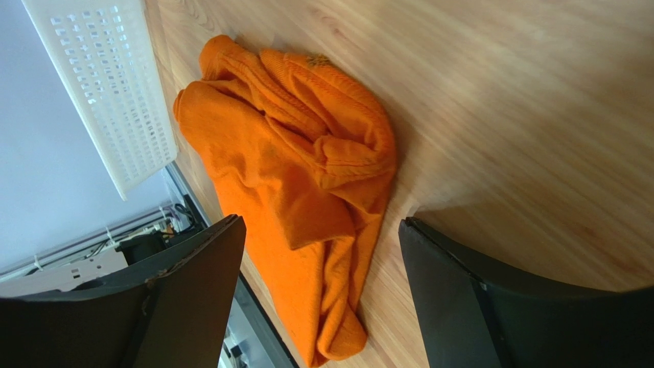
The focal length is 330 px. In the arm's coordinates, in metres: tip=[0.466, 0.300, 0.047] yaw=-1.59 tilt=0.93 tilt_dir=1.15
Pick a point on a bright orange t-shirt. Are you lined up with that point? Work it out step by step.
Bright orange t-shirt: at (300, 177)
Spot straight below the gripper: (355, 203)
Error right in the picture ≈ -0.028 m
Error up in the picture ≈ 0.006 m
Picture right, in the arm's axes = (cos(yaw), sin(yaw)) = (cos(-1.59), sin(-1.59)) = (-0.019, -1.000)
Picture up, in the arm's axes = (-sin(yaw), cos(yaw)) = (1.000, -0.019)
Move = error right × picture right + error up × picture up = -0.028 × (-0.019, -1.000) + 0.006 × (1.000, -0.019) = (0.007, 0.028) m
New position = tip + move = (0.466, 0.300) + (0.007, 0.028) = (0.473, 0.328) m
Distance to move = √(0.007² + 0.028²) = 0.029 m
Lined up (within 0.02 m)? 0.029 ≥ 0.02, so no
